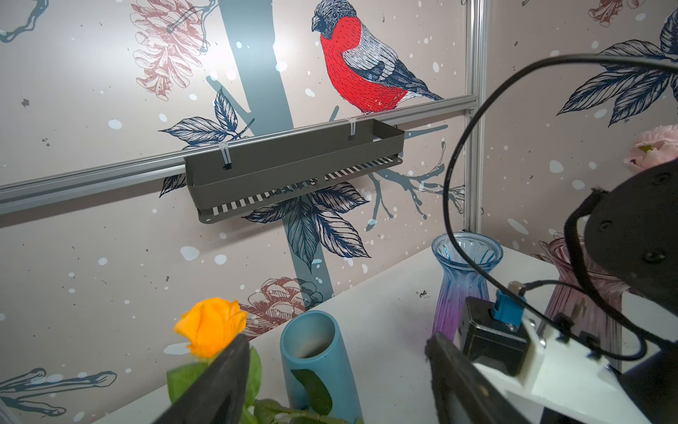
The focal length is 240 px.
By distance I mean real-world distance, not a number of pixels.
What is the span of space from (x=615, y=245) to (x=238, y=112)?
0.542m

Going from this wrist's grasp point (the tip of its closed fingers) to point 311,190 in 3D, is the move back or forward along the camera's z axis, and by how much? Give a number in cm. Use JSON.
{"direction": "forward", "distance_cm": 33.1}

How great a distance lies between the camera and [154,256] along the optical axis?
1.543 ft

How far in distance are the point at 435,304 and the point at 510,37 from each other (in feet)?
2.212

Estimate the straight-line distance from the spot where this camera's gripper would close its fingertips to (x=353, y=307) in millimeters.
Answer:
557

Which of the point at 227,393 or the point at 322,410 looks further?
the point at 322,410

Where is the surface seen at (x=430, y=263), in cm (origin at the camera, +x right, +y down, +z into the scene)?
(28.2, 16.2, 72.3)

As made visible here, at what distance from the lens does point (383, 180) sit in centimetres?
69.4

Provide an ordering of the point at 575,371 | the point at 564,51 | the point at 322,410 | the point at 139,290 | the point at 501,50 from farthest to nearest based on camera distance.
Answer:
1. the point at 501,50
2. the point at 564,51
3. the point at 139,290
4. the point at 322,410
5. the point at 575,371

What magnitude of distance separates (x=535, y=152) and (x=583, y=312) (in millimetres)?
461

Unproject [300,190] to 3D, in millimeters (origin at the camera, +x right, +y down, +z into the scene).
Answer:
(-64, -27, 417)

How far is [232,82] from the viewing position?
1.559 feet

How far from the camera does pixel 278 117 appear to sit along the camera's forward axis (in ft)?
1.733

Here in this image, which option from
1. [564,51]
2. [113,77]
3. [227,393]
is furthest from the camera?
[564,51]

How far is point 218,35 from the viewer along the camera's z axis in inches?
17.69

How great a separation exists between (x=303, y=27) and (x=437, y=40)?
0.389 meters

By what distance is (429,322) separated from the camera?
534 mm

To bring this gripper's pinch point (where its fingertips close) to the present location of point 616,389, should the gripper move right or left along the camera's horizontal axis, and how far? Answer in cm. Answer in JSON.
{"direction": "right", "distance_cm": 15.2}

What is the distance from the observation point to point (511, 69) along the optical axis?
64.5cm

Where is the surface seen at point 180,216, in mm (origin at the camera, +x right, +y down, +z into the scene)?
(-315, 19, 479)

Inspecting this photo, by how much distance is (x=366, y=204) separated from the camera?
68.4cm

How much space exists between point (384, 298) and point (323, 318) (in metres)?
0.357

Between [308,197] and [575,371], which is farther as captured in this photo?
[308,197]

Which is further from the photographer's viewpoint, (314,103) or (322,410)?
(314,103)

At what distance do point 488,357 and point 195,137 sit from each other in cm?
53.1

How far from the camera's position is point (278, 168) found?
1.236 feet

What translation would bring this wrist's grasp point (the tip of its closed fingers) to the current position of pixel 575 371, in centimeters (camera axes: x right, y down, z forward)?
(13.5, 3.6, 4.1)
